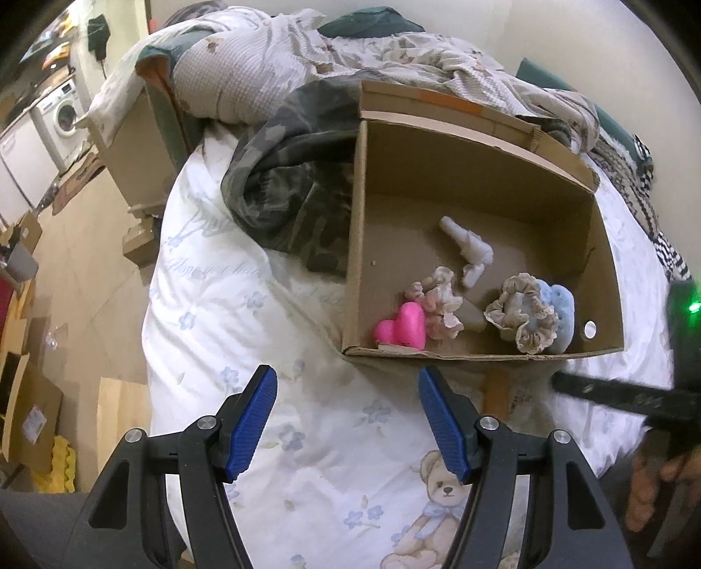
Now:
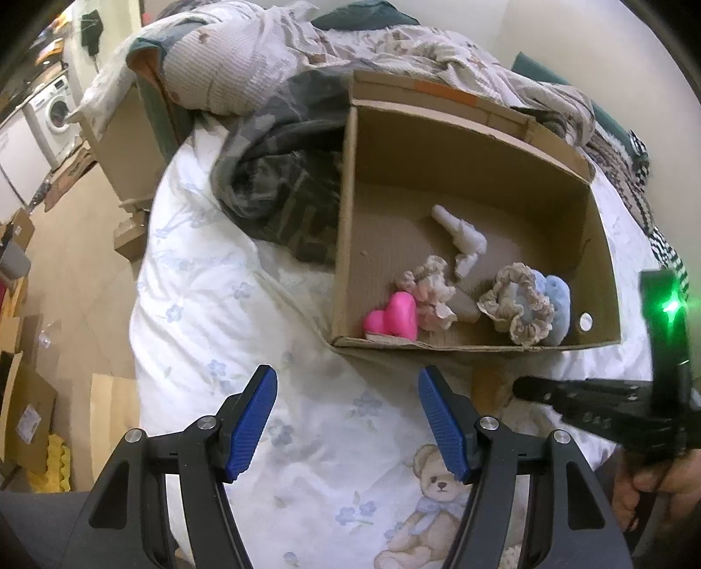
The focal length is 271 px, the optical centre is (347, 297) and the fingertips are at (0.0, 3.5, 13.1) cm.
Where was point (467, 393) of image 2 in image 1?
[474, 401]
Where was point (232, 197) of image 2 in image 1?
[244, 207]
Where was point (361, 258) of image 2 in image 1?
[371, 269]
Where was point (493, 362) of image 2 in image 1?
[500, 371]
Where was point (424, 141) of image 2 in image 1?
[432, 154]
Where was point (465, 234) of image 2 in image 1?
[473, 245]
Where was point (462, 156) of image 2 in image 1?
[468, 167]
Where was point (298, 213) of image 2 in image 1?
[309, 224]
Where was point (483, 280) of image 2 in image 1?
[489, 290]
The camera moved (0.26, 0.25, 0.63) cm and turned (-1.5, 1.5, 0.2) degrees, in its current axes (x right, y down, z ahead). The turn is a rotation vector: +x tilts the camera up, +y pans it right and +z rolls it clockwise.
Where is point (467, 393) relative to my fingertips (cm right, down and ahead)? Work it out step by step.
In image 1: (474, 401)
Lens distortion: too large to triangulate
Depth ~ 21.4 cm
Right of the camera ~ 10.7 cm
Down from the camera ~ 8.6 cm
Offset = (right, down, depth) - fingertips = (10.7, 8.6, 21.4) - (0.0, 3.5, 13.1) = (10.7, 5.1, 8.3) cm
Between the fingers? no
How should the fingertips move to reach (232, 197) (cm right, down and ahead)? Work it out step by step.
In image 1: (244, 207)
Lens distortion: too large to triangulate
Depth ~ 23.0 cm
Right of the camera ~ -11.1 cm
Down from the camera ~ -9.6 cm
Offset = (right, down, depth) - fingertips = (-11.1, -9.6, 23.0) - (0.0, 3.5, 13.1) = (-11.1, -13.1, 9.9) cm
Between the fingers? no
